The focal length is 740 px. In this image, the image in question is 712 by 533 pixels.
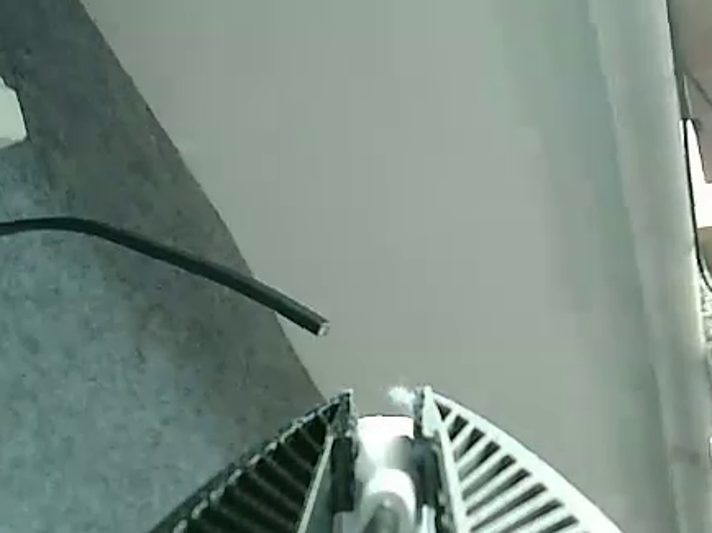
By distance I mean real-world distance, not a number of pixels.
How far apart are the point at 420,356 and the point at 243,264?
0.456 ft

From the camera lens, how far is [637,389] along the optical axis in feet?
1.647

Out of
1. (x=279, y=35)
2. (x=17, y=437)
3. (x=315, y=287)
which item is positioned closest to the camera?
(x=17, y=437)

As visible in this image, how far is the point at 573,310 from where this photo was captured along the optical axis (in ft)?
1.547

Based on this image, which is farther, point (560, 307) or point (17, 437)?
point (560, 307)

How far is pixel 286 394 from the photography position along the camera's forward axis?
486 millimetres

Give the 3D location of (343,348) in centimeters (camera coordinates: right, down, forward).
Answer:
(-0.9, 5.8, 51.9)

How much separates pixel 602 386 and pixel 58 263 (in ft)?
1.174

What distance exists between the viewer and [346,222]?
0.459 m

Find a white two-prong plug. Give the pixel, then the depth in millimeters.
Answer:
[394,492], 119 millimeters

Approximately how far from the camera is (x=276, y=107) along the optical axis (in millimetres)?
418

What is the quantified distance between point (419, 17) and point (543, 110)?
80mm

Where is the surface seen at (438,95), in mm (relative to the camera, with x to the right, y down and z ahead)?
(44, -90, 398)

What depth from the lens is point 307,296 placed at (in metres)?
0.496

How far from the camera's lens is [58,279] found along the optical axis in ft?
1.139

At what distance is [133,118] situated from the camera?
16.81 inches

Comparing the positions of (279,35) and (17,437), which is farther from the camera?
(279,35)

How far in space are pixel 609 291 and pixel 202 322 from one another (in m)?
0.247
